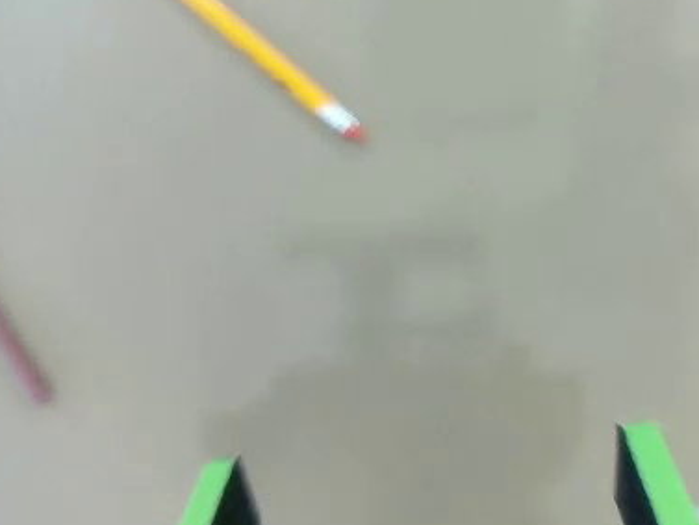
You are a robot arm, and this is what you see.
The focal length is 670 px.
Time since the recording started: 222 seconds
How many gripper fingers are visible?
Two gripper fingers are visible.
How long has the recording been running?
The recording has been running for 222 seconds.
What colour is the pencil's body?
The pencil's body is yellow.
Judging from the image, how far is pixel (421, 182) from pixel (688, 442) in metres? Tell me briefly.
About 0.170 m.
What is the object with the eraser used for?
It is a pencil, used for writing or drawing.
Distance of the yellow pen at pixel (243, 38) from the lens in metres? Answer in a sentence.
The depth is 0.284 m.
Give an estimate of the distance between pixel (353, 56) and pixel (34, 464). Measure in metres. Tell me briefly.
~0.237 m
Distance from pixel (512, 503) to the yellow pen at pixel (243, 38) in metres? Answer in a sentence.
It's about 0.236 m.
